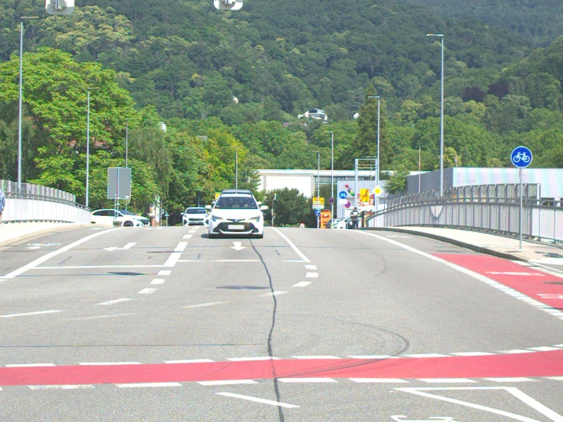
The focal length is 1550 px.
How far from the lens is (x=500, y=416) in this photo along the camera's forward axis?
11575 millimetres

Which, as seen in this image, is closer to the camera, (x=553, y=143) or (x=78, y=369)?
(x=78, y=369)

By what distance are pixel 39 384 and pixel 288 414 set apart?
8.69ft

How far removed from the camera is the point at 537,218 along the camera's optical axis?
52745mm

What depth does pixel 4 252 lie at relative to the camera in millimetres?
40297

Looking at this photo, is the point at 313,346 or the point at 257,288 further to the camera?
the point at 257,288

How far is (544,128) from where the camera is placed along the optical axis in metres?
44.1

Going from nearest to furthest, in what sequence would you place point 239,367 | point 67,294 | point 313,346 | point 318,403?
point 318,403 → point 239,367 → point 313,346 → point 67,294

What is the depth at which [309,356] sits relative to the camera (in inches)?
601

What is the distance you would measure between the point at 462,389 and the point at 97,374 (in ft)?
10.5

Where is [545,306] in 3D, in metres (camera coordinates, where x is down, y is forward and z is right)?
(1.50, 24.76, 4.18)

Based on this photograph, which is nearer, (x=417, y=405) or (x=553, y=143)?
(x=417, y=405)

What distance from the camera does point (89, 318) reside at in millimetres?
20007

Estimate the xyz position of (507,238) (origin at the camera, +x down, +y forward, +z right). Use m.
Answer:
(0.89, 50.45, 7.30)

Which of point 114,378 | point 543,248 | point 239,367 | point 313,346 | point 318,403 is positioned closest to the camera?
point 318,403

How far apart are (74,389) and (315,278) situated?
17816 millimetres

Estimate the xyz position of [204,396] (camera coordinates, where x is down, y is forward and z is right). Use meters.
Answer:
(1.45, 12.20, -0.60)

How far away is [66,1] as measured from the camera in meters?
28.7

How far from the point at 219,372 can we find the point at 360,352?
2.50m

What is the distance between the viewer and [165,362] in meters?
14.8

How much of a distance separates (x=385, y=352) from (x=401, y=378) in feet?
7.89

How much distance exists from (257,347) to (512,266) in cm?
2111

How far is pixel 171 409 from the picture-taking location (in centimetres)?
1138
